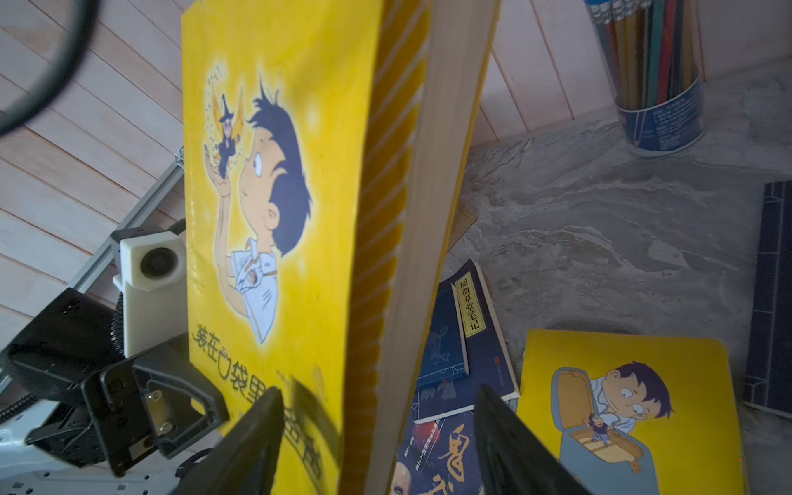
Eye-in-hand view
Hit the cover seen at (642, 432) from its left side, as seen in the image: would it move toward the picture's middle?
No
Looking through the wrist camera, on which side of the gripper would you find the navy book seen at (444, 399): left or right?
Right
